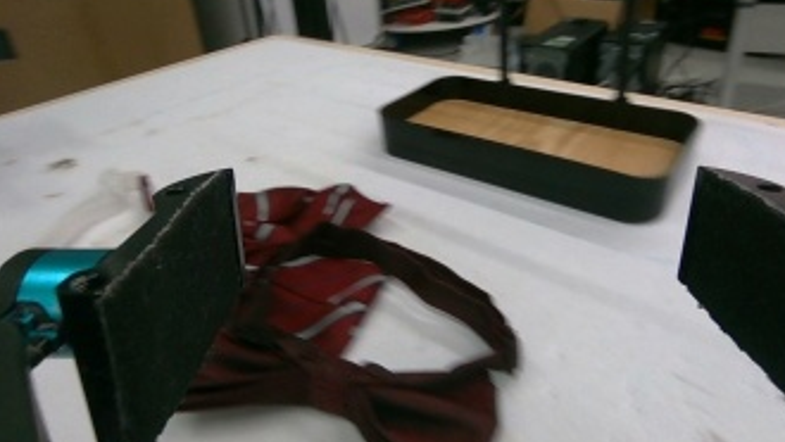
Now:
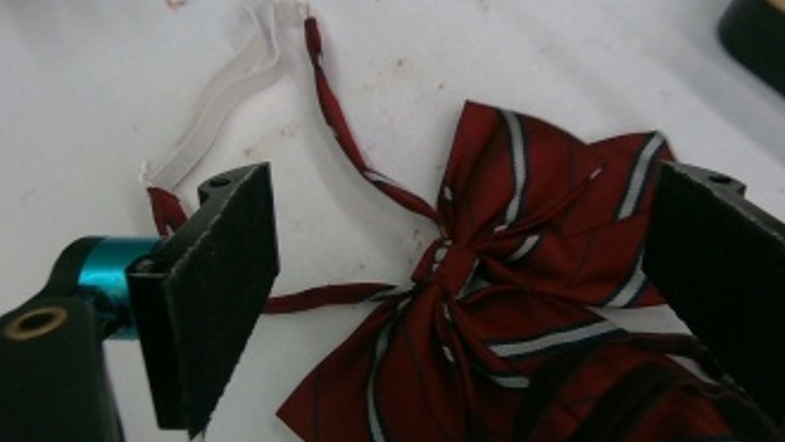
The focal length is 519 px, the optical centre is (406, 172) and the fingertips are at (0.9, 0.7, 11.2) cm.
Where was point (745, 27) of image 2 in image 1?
[392, 138]
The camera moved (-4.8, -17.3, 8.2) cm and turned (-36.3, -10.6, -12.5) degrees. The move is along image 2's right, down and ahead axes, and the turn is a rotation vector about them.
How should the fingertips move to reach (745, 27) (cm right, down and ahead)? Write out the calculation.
Match in image 1: (392, 138)
Lens distortion: small
With the camera's turn undone = (392, 138) rotated by (36.3, 10.6, 12.5) degrees = (558, -257)
Parallax in y = -257 - 27 = -284 px
Pixels from centre = -257 - 172 = -429 px
Depth = (focal length · move down - pixels from centre · move ahead) / parallax = (519 · (-17.3) - (-429) · 8.2) / (-284) = (-8978.7 - (-3517.8)) / (-284) = -5460.9 / (-284) = 19.2 cm
Right of the camera ≈ 12.7 cm
Down from the camera ≈ -5.4 cm
Offset = (right, down, depth) - fingertips = (12.7, -5.4, 19.2) - (0.9, 0.7, 11.2) = (11.8, -6.1, 8.0) cm
Between the fingers? no
